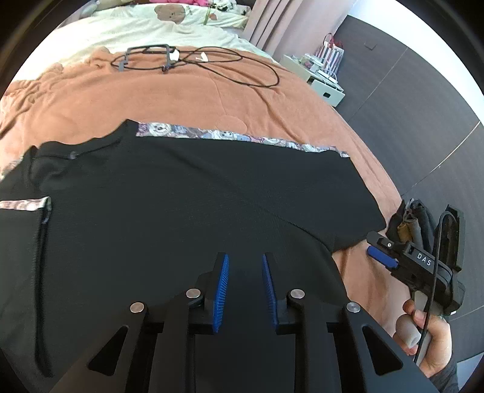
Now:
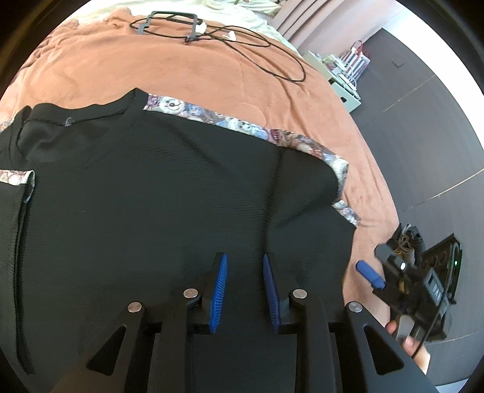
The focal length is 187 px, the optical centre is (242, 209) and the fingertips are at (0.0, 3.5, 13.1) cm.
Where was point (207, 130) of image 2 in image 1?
[194, 143]
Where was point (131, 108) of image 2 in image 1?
[125, 137]
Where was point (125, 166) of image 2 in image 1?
[128, 184]
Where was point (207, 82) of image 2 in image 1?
[188, 103]
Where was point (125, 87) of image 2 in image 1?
[118, 119]
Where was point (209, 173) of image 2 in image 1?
[200, 179]
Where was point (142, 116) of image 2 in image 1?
[136, 142]
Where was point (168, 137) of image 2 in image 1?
[161, 155]
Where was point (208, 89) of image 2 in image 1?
[190, 109]
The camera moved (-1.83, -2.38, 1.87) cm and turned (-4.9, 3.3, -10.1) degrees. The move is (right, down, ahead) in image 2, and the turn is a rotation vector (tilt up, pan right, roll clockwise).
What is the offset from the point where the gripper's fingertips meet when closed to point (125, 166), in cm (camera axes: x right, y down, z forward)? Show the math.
Match in image 1: (128, 184)
Lens distortion: too large to triangulate
Depth by eye ≈ 13.6 cm
Right of the camera ≈ -10.2 cm
Down from the camera ≈ -3.7 cm
From the fingertips = (right, down, depth) - fingertips = (-10.2, -3.7, 13.6) - (0.0, 3.5, 13.1) = (-10.2, -7.2, 0.5) cm
Is that point where the fingertips would close? no
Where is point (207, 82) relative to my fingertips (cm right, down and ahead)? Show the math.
Match in image 1: (188, 103)
Lens distortion: too large to triangulate
Depth by eye ≈ 21.3 cm
Right of the camera ≈ -5.0 cm
Down from the camera ≈ -17.8 cm
From the fingertips = (right, down, depth) - fingertips = (-5.0, -17.8, 21.3) - (0.0, 3.5, 13.1) = (-5.0, -21.3, 8.2) cm
Is that point where the fingertips would close? no
